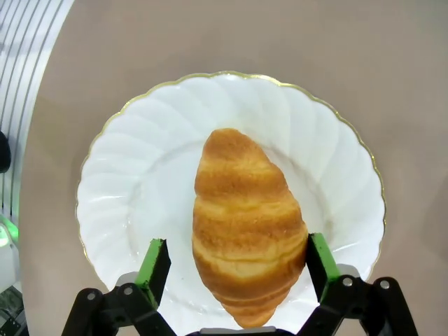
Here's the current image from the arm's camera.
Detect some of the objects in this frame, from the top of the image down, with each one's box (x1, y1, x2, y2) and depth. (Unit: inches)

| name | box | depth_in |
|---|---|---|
| white plate | [77, 71, 385, 335] | 6.4 |
| golden brown croissant | [192, 129, 308, 328] | 4.8 |

